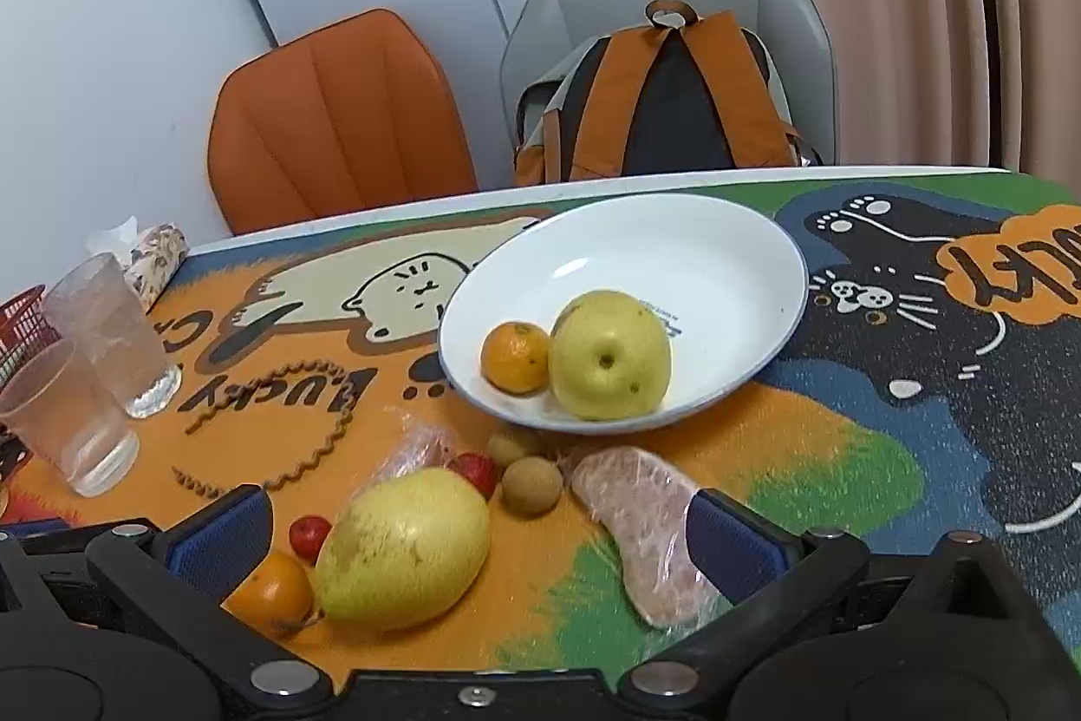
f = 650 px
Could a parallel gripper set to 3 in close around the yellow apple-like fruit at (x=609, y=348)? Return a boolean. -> True
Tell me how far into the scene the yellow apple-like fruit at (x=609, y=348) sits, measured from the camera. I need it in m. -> The yellow apple-like fruit at (x=609, y=348) sits about 0.28 m away.
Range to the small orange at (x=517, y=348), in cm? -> I'd estimate 34 cm.
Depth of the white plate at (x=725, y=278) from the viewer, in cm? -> It's roughly 37 cm from the lens.
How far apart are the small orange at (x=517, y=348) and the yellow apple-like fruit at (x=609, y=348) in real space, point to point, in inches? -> Just about 3 in.
